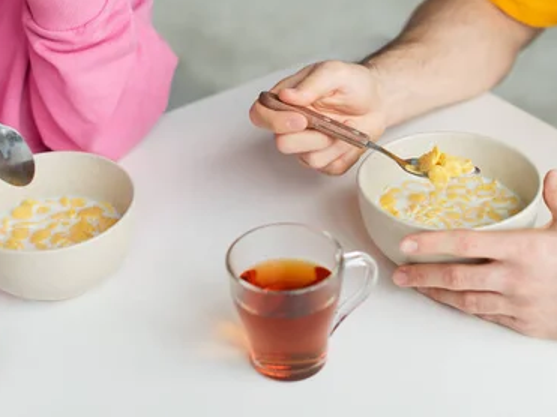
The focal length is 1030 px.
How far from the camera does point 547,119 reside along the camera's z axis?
2652 mm

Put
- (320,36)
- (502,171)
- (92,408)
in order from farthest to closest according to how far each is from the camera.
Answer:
1. (320,36)
2. (502,171)
3. (92,408)

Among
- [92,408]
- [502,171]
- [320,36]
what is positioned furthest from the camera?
[320,36]

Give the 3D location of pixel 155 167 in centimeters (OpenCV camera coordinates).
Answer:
(-14, -5, 119)

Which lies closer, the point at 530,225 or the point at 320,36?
the point at 530,225

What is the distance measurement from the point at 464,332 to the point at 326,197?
0.26m

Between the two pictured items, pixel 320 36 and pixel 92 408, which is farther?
pixel 320 36

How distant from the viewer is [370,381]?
34.9 inches

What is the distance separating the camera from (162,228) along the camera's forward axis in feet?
3.56

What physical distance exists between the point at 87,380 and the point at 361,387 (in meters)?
0.24

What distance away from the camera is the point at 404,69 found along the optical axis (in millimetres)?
1265

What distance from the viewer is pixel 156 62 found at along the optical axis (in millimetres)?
1314

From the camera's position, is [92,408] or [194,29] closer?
[92,408]

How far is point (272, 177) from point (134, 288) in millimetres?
237

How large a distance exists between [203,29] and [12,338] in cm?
229

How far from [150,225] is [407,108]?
0.36 m

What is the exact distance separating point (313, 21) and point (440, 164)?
7.02 feet

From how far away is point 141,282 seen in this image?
1.01m

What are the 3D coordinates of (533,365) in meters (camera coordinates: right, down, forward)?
(0.22, 0.14, 0.90)

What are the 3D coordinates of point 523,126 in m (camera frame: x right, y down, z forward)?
(0.29, -0.10, 1.23)

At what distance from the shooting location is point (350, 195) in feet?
3.72

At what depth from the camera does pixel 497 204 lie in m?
1.04

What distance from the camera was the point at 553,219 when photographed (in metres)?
1.01
